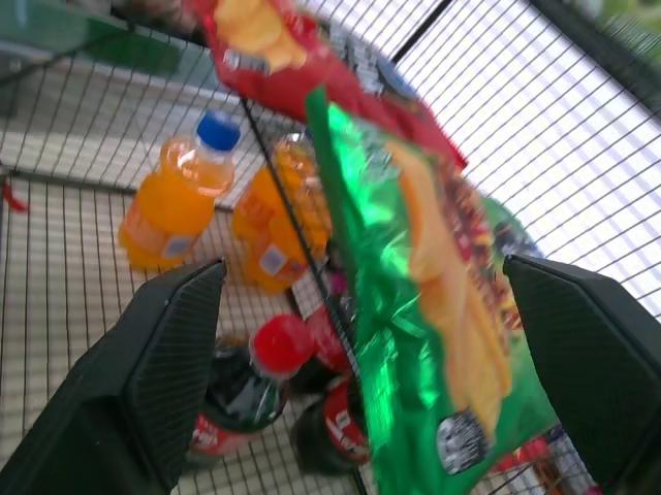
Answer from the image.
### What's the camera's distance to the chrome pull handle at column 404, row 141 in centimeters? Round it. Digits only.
Not in this picture

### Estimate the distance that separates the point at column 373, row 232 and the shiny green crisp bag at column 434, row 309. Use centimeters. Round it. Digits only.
3

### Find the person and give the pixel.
Person not visible

